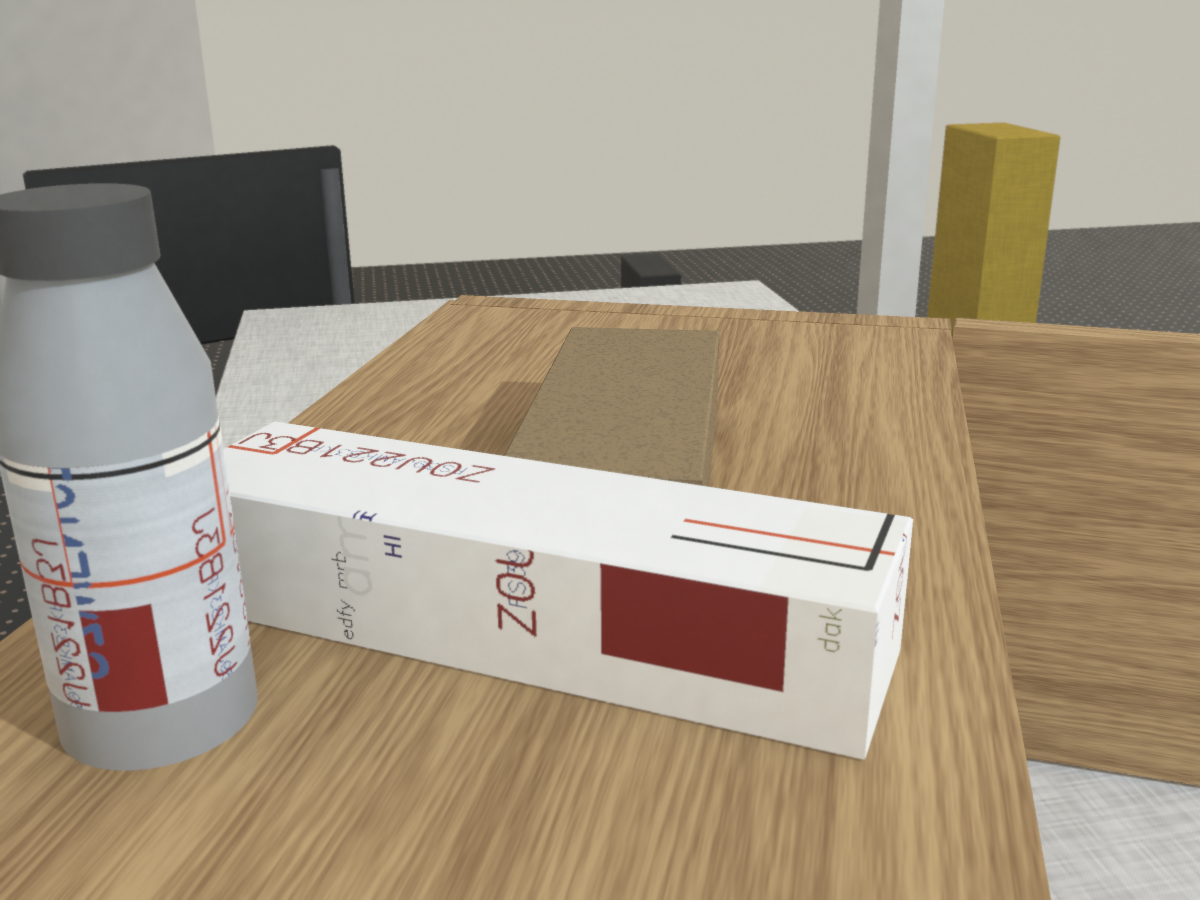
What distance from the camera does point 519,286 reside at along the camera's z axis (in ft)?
14.346

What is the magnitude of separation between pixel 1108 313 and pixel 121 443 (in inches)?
163.68

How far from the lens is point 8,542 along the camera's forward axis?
2436 mm

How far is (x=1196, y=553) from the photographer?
1.867ft

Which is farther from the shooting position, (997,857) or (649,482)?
(649,482)

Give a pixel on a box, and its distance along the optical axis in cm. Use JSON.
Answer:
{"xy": [578, 579], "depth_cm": 26.5}

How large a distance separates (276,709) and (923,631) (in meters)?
0.162

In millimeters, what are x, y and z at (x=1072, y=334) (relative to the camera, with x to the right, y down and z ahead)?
(220, -54, 549)

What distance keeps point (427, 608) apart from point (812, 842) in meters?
0.107

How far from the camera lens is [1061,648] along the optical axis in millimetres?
607

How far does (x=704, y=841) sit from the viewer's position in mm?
231

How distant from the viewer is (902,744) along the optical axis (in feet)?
0.851

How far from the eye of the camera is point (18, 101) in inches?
161.05

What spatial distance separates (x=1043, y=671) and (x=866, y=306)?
1480 millimetres

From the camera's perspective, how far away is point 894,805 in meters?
0.241

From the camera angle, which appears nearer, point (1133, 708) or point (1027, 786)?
point (1027, 786)

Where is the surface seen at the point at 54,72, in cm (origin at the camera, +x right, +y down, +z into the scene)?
(-196.6, -136.0, 425.2)

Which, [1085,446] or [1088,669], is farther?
[1088,669]
